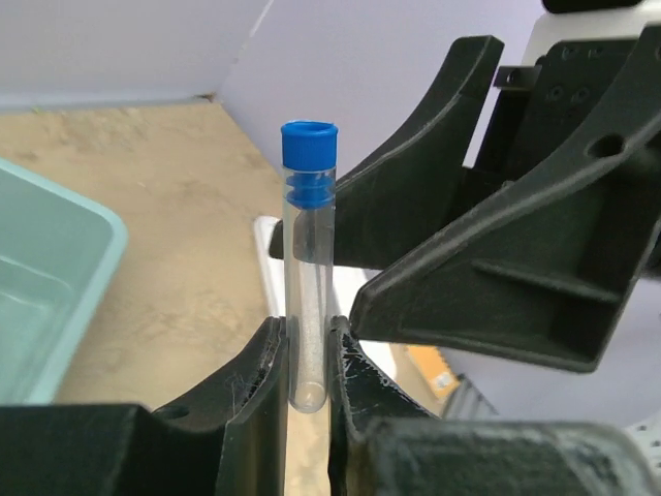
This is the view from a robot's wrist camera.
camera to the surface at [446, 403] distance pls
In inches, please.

29.7 inches

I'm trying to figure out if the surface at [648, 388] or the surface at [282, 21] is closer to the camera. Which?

The surface at [648, 388]

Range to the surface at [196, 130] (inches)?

30.6 inches

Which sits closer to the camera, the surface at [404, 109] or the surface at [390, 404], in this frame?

The surface at [390, 404]

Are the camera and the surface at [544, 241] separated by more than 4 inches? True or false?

True

